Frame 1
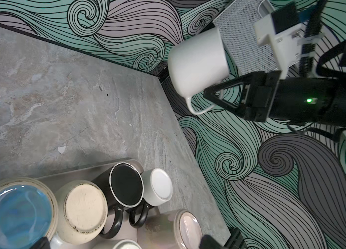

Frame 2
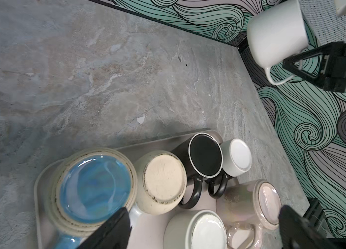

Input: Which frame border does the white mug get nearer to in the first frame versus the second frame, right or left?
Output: Left
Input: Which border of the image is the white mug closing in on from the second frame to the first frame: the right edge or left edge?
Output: Left edge
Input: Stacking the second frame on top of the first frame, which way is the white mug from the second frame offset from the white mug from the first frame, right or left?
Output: Right
